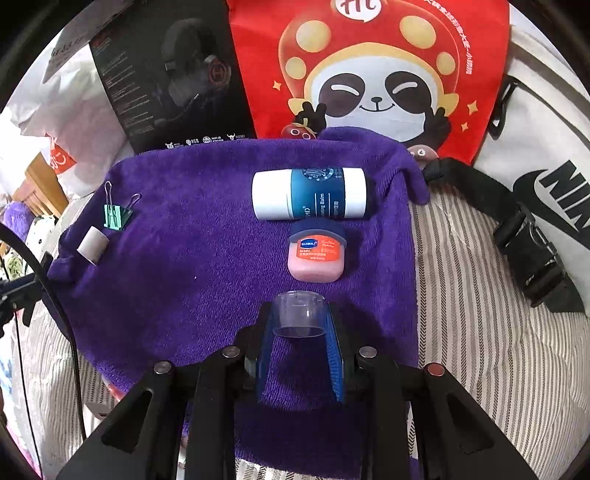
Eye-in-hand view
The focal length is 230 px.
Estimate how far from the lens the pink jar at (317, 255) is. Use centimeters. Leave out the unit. 12.9
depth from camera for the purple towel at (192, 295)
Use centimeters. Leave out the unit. 14.3
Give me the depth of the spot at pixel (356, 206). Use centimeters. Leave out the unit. 14.2
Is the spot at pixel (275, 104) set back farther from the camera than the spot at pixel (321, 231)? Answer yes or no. yes
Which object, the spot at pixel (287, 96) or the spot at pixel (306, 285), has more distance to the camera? spot at pixel (287, 96)
